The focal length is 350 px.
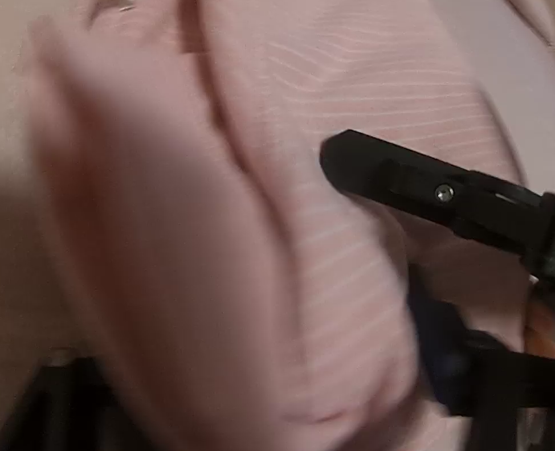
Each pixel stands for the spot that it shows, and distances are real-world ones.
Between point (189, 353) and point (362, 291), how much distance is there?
1.94 inches

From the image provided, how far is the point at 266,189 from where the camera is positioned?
0.294ft

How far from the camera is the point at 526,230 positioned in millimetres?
64

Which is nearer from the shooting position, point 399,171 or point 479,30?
point 399,171

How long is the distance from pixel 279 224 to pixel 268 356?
33 mm

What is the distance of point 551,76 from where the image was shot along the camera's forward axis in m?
0.505

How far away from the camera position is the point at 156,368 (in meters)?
0.075

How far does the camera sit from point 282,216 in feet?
0.292

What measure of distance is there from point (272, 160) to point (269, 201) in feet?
0.035

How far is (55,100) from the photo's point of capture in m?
0.072

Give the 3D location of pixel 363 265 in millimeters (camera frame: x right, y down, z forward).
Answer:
(24, 12, 96)

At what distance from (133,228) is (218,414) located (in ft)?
0.155

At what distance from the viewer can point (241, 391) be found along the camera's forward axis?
0.076 meters

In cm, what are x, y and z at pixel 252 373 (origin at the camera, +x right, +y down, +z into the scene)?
(-0.7, 3.5, 7.7)

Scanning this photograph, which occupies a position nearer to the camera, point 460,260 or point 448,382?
point 448,382

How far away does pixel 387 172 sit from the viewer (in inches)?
3.56

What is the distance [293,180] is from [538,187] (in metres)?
0.299

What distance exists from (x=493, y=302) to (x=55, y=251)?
0.147 metres

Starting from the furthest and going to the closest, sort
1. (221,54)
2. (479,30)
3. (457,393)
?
(479,30), (221,54), (457,393)

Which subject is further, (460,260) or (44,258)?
(460,260)

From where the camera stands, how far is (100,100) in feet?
0.241

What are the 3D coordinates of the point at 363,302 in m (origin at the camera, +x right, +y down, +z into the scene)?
(0.023, 0.022, 0.094)

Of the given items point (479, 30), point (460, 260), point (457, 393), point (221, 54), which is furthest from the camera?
point (479, 30)
